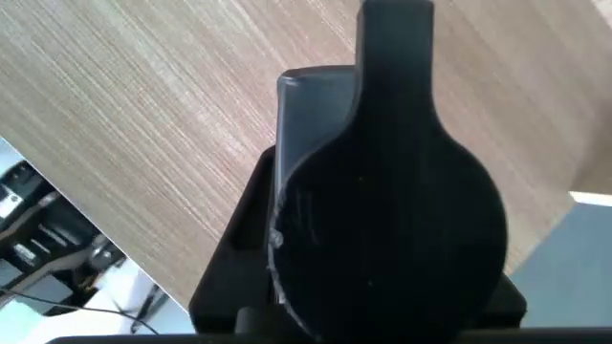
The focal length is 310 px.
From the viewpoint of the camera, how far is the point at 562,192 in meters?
0.288

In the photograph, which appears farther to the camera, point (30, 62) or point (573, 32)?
point (573, 32)

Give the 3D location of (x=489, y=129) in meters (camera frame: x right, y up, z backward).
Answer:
(0.167, 0.038, -0.285)

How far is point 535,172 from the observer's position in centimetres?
28.9

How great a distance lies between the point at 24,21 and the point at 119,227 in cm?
16.7

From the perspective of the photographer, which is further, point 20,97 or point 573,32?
point 573,32

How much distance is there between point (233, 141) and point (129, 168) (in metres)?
0.081

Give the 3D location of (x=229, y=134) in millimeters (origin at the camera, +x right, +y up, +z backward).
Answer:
(-60, 29, -250)

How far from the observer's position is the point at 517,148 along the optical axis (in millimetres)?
288

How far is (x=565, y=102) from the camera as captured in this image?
297 millimetres

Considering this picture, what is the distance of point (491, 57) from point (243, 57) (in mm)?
224

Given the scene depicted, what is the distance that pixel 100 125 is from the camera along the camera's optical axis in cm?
23.6

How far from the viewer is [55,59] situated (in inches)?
9.15

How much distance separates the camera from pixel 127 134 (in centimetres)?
23.9

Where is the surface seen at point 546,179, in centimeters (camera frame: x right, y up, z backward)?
(22.3, -0.8, -29.0)

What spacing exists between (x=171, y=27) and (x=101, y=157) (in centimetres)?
11.4

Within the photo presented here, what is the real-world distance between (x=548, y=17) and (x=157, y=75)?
357 millimetres

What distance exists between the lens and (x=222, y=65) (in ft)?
0.823

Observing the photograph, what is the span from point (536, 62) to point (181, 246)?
0.357m

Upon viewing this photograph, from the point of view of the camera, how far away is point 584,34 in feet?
0.980
